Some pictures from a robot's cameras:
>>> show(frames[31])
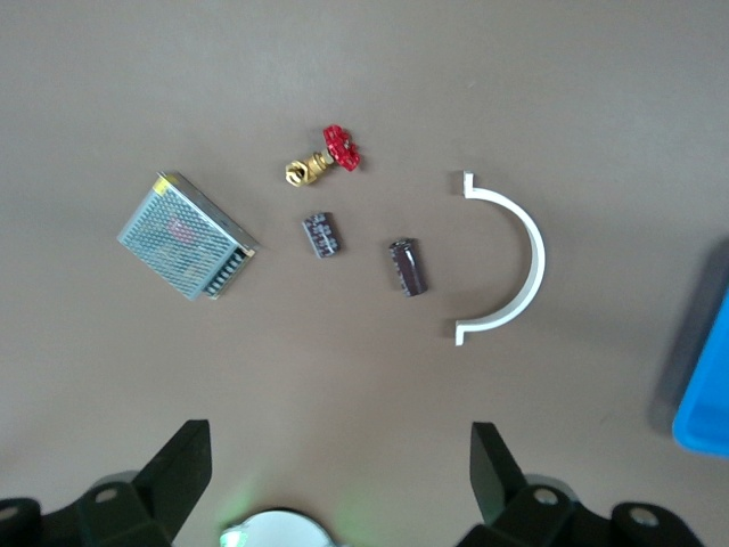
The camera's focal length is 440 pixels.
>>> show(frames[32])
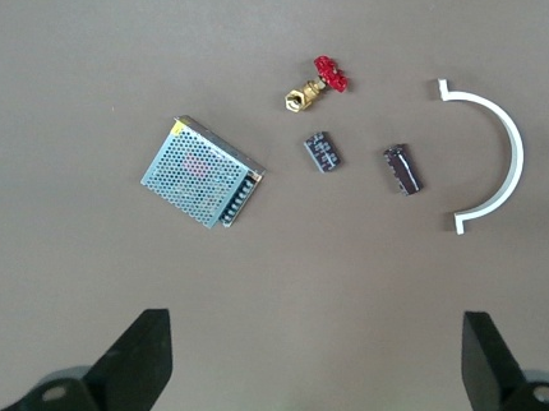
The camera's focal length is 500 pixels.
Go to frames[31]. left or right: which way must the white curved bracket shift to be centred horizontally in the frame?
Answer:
Left
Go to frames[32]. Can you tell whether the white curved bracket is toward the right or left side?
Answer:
Right
